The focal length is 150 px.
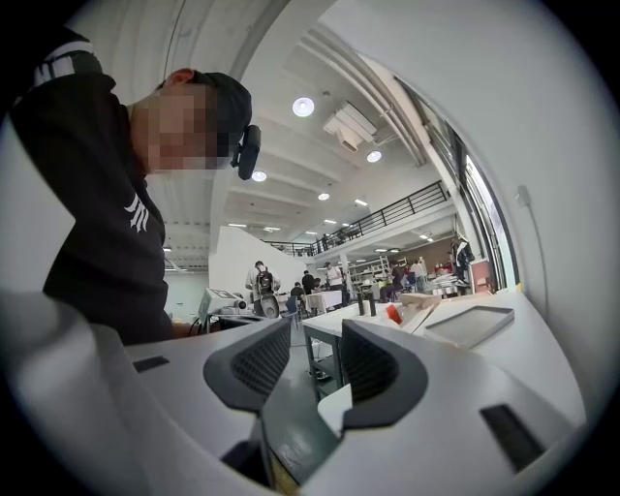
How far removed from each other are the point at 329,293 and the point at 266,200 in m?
4.930

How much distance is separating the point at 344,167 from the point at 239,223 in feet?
19.074

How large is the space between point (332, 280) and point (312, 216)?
14.098ft

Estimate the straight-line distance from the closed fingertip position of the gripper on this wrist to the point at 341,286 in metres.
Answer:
4.303

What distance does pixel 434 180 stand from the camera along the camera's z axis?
161.73 inches

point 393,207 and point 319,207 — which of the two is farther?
point 319,207

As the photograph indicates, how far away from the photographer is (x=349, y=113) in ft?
10.600

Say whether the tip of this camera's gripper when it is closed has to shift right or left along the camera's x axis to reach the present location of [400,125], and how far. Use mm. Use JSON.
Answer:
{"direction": "right", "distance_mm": 2511}

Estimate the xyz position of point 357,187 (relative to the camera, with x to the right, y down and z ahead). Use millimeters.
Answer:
(2059, -2724, 6140)

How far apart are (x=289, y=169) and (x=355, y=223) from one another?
12.697 feet

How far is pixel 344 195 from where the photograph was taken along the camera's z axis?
657.0cm

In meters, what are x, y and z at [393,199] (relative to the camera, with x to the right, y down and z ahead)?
(3.304, -1.980, 5.310)

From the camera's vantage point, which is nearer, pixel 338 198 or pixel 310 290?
pixel 310 290

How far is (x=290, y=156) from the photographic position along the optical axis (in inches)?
181.50

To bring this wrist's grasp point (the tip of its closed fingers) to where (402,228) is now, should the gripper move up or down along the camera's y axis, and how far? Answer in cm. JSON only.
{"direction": "up", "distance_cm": 80.1}

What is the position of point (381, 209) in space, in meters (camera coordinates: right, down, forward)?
(2.881, -1.596, 5.668)

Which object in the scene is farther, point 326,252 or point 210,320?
point 326,252

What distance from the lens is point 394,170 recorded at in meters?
5.151

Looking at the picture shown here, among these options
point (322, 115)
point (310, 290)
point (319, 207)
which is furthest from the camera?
point (319, 207)

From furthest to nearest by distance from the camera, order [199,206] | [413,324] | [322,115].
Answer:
[322,115]
[199,206]
[413,324]

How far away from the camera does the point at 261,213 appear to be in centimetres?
726.3

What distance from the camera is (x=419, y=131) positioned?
2970 mm

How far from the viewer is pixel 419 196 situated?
4.537 metres

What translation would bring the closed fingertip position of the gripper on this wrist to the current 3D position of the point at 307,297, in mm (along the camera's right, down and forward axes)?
(-123, 1361, 3890)

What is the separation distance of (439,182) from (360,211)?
12.103 ft

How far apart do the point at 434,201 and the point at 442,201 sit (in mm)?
337

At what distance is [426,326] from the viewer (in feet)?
1.757
